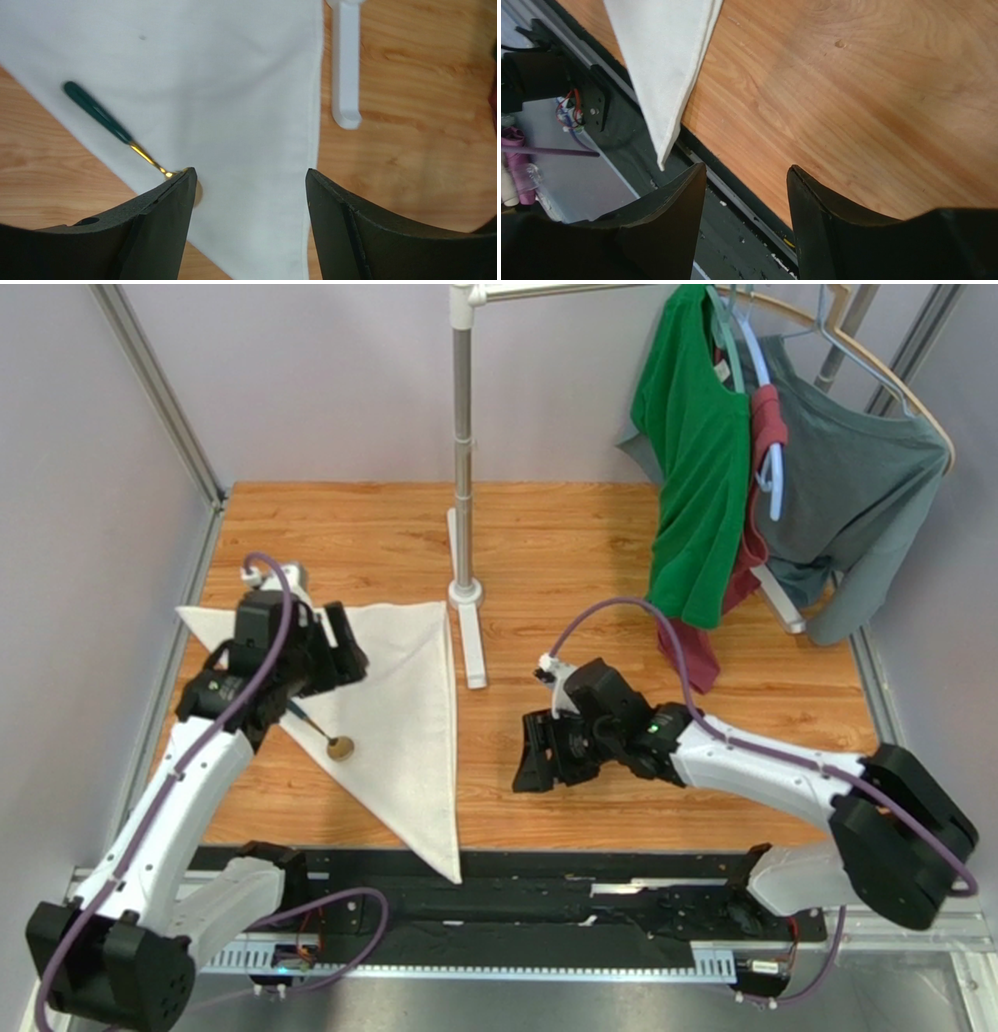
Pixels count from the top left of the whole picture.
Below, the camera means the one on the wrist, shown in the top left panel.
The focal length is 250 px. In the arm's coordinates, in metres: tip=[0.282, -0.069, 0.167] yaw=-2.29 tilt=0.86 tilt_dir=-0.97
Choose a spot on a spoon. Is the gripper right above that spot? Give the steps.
Spoon: pixel (105, 116)
Spot straight below the gripper: (214, 151)
Error right in the image ≈ -0.116 m
Error up in the image ≈ 0.038 m
Image right, in the arm's axes = (cos(yaw), sin(yaw)) = (cos(-2.29), sin(-2.29)) = (-0.659, -0.752)
Image up, in the arm's axes = (-sin(yaw), cos(yaw)) = (0.752, -0.659)
Move = error right × image right + error up × image up = -0.116 × (-0.659, -0.752) + 0.038 × (0.752, -0.659) = (0.105, 0.062) m
Target = tip + move = (0.282, -0.069) + (0.105, 0.062) = (0.387, -0.007) m
Length of the move = √(0.105² + 0.062²) = 0.122 m
Lined up (within 0.02 m)? 0.122 ≥ 0.02, so no
